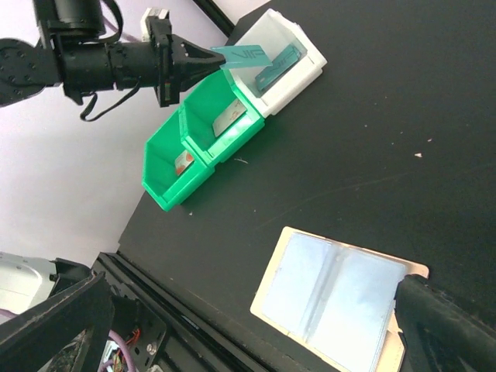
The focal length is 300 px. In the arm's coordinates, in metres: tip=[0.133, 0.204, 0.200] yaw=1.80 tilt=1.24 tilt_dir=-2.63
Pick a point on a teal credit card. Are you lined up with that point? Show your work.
Teal credit card: at (241, 56)
Where the gripper would land if lowered vertically: (435, 370)
Error right in the picture ≈ -0.095 m
Error up in the picture ≈ 0.405 m
Picture right, in the arm's axes = (cos(yaw), sin(yaw)) = (cos(1.80), sin(1.80)) = (-0.227, 0.974)
Picture up, in the arm's axes = (-sin(yaw), cos(yaw)) = (-0.974, -0.227)
Move = error right × picture right + error up × picture up = -0.095 × (-0.227, 0.974) + 0.405 × (-0.974, -0.227) = (-0.373, -0.184) m
New position = tip + move = (0.133, 0.204) + (-0.373, -0.184) = (-0.240, 0.020) m
Distance to move = √((-0.373)² + (-0.184)²) = 0.416 m
Lined up (within 0.02 m)? 0.416 ≥ 0.02, so no
